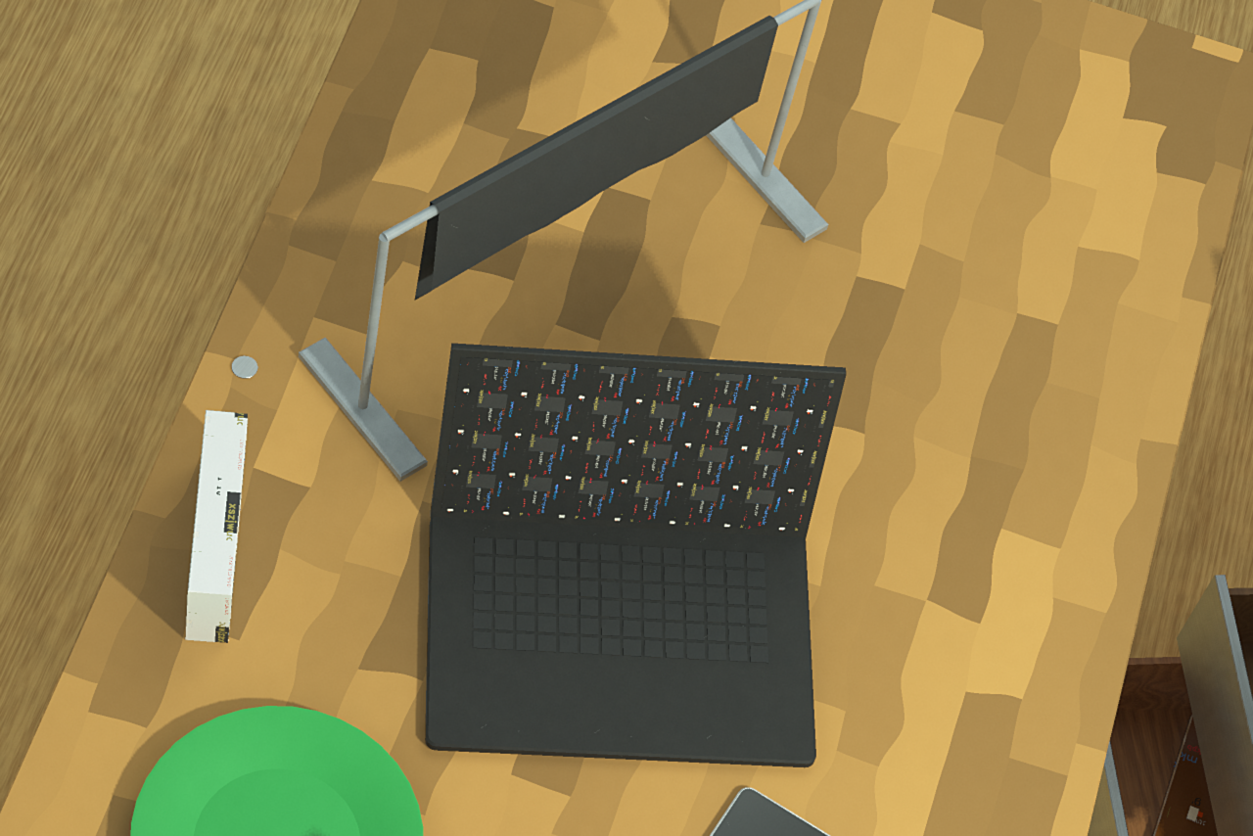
The range from the camera to the spot at pixel (1238, 567) is 3.75 m.
The range from the camera to the laptop seen at (625, 556) is 2.91 m.
The range from the camera to the spot at pixel (577, 659) is 2.85 m.
The range from the camera to the box seen at (216, 527) is 2.78 m.
